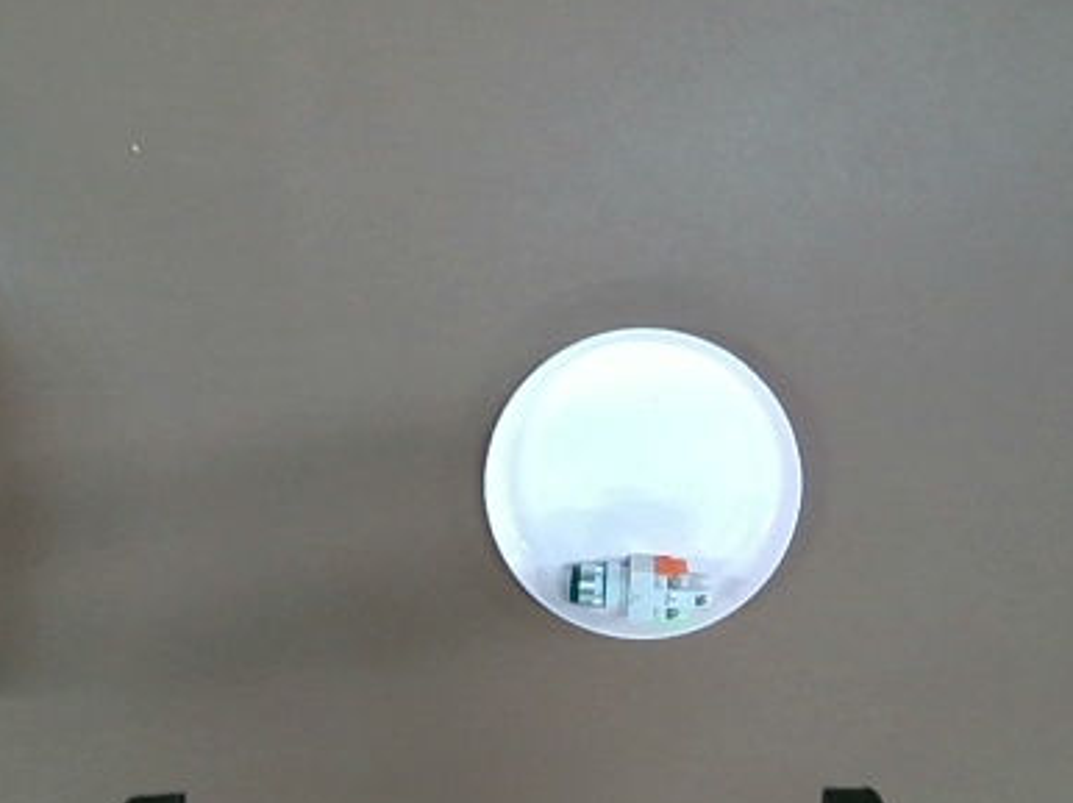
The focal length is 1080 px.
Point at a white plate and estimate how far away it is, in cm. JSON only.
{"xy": [646, 479], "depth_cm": 64.3}
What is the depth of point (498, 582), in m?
0.657
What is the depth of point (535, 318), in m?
0.635
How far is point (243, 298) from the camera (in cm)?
63.8
